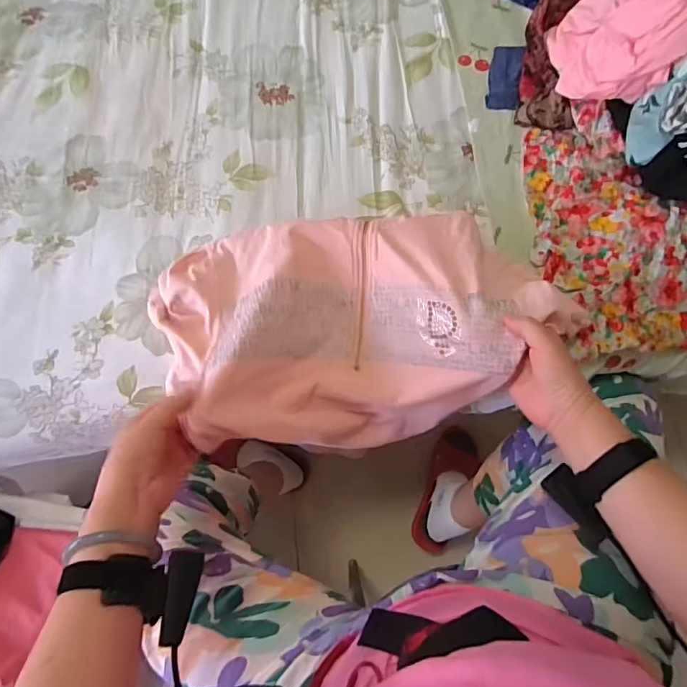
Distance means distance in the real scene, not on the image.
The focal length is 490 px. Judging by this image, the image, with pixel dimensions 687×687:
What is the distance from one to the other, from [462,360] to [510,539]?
212mm

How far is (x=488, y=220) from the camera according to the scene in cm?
60.9

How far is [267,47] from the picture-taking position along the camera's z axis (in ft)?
2.321

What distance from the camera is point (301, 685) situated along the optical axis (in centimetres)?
46.0

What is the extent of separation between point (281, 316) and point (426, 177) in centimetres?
26.9

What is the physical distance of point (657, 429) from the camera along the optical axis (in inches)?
23.09

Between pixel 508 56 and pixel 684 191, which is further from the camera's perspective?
pixel 508 56

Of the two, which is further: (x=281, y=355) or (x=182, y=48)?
(x=182, y=48)

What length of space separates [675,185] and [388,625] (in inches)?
21.95

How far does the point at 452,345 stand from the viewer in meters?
0.506

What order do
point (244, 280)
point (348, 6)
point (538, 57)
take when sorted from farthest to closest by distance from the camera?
point (348, 6), point (538, 57), point (244, 280)

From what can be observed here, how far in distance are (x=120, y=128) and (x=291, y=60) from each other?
257 mm

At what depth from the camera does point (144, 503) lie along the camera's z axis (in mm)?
427

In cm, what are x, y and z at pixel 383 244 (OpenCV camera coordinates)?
(4.7, -11.2, 55.3)

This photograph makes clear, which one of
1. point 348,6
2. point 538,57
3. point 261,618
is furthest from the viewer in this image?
point 348,6

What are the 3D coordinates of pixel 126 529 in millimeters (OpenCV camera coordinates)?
(-175, 151, 412)

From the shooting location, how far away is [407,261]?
21.18 inches

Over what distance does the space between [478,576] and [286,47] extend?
729 mm

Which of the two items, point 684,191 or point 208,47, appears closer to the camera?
point 684,191

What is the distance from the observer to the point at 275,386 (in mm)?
552

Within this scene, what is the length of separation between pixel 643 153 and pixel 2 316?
30.81 inches

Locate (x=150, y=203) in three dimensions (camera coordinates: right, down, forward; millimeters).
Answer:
(-250, -184, 651)

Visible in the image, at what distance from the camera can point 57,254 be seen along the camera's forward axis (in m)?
0.639
